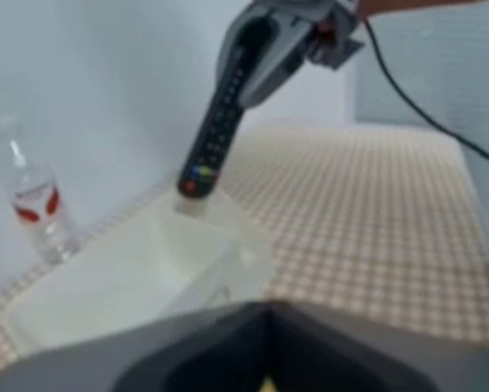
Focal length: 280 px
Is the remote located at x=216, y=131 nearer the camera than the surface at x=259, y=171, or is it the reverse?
the remote located at x=216, y=131
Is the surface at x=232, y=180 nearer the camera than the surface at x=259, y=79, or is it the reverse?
the surface at x=259, y=79
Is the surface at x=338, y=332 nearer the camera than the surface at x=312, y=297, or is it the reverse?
the surface at x=338, y=332
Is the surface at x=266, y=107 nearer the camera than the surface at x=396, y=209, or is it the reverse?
the surface at x=396, y=209
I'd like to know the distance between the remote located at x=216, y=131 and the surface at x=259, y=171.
326 mm
